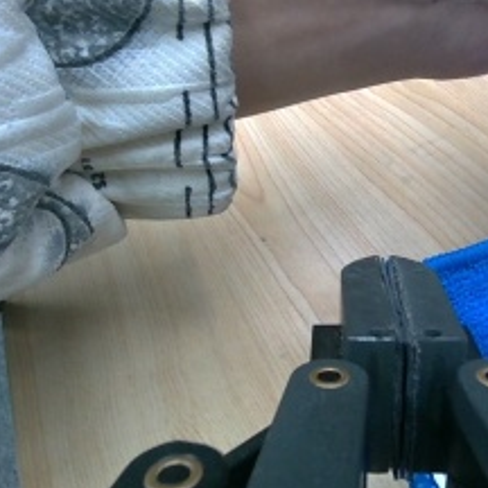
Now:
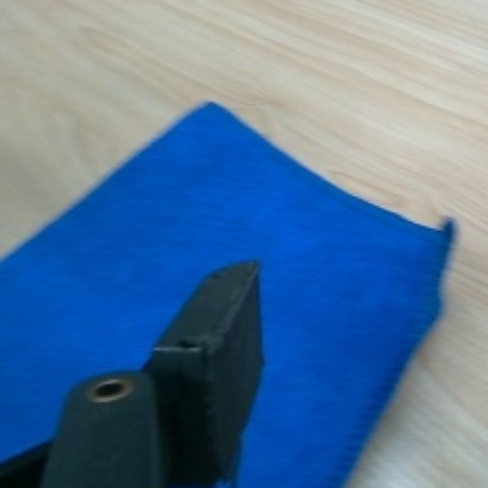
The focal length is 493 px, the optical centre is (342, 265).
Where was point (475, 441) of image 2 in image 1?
out of view
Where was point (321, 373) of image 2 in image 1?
out of view
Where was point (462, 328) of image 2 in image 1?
out of view
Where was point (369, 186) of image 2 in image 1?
out of view
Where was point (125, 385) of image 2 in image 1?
on the gripper
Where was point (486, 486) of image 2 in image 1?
out of view
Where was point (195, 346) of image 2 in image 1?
on the gripper
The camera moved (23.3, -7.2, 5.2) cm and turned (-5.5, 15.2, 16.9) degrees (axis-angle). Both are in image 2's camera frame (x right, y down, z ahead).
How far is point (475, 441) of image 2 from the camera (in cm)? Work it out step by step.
Match in image 1: out of view, so can't triangulate
Depth by eye ≈ 14.9 cm
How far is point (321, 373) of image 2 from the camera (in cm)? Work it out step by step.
Match in image 1: out of view, so can't triangulate
Depth by eye ≈ 16.1 cm
